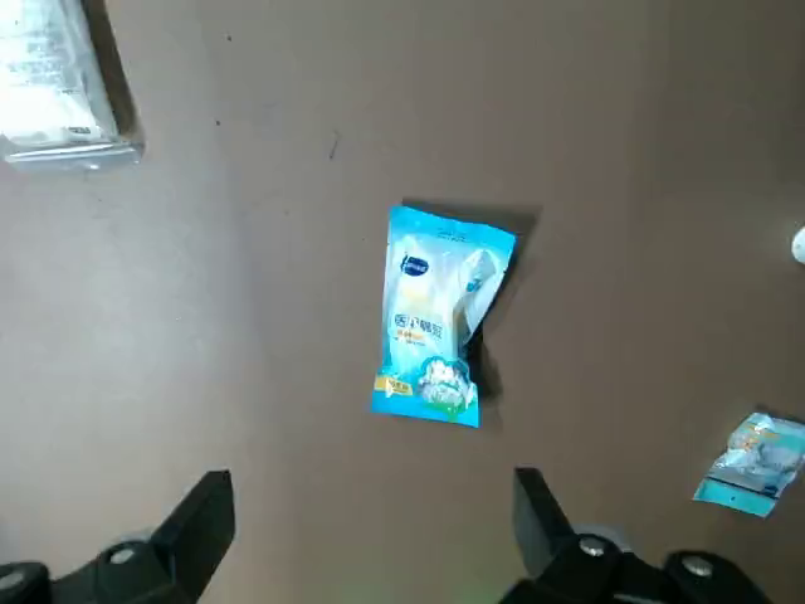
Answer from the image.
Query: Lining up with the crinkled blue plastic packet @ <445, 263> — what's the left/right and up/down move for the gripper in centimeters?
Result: right 3.9 cm, up 6.0 cm
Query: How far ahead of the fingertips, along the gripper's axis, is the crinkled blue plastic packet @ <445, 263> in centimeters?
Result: 22.0 cm
